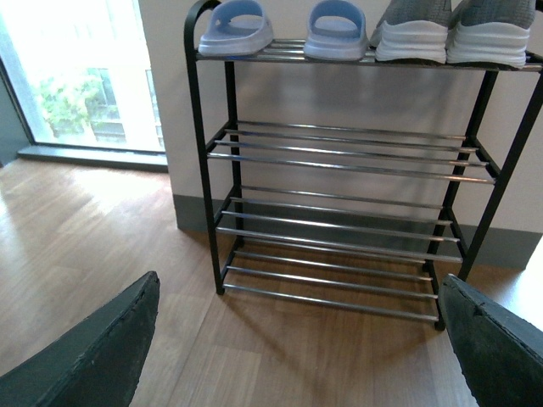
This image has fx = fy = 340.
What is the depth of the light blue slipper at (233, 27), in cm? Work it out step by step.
Actual size ≈ 9.8 cm
Opposite edges: (207, 27), (271, 27)
Size in the image = 271 − 207 = 64 px
Distance from the camera = focal length × actual size ÷ size in the image = 340 × 9.8 ÷ 64 = 52.1 cm
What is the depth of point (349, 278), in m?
0.815
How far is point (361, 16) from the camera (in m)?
0.477
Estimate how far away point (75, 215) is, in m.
1.078
